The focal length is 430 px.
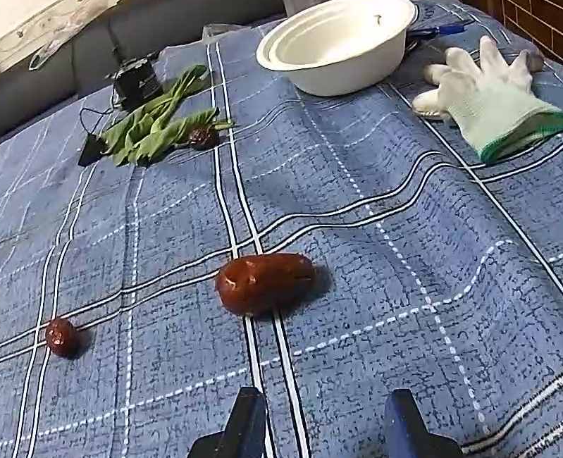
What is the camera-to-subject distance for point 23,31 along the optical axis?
1.371m

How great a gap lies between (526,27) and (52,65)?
139.3 cm

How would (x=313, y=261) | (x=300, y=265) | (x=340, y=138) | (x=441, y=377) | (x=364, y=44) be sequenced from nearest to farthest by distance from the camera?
(x=441, y=377), (x=300, y=265), (x=313, y=261), (x=340, y=138), (x=364, y=44)

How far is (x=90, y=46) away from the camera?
1.244 m

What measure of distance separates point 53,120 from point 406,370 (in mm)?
719

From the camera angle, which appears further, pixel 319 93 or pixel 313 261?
pixel 319 93

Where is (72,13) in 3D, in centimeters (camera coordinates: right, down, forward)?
(-79.8, -84.0, 136.3)

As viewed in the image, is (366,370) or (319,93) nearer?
(366,370)

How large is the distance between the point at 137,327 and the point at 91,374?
3.9 cm

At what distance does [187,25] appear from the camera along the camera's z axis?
121.8cm

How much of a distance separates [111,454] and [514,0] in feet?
3.511

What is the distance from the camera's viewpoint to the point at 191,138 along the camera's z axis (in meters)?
0.372

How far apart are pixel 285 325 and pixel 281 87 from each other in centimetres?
27.1

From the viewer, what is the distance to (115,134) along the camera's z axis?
45.9 cm

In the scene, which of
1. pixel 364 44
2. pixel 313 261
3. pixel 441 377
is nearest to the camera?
pixel 441 377

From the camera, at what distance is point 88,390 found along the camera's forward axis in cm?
21.3

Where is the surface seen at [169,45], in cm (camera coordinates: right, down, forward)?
(-35.4, -57.9, 123.9)

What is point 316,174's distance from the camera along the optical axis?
11.33 inches

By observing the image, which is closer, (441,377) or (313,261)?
(441,377)

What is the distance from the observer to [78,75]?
127.3 cm

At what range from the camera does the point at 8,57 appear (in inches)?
55.88

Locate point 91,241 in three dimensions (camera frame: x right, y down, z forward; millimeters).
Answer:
(-151, 6, 323)

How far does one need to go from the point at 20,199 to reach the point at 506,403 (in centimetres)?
53.5
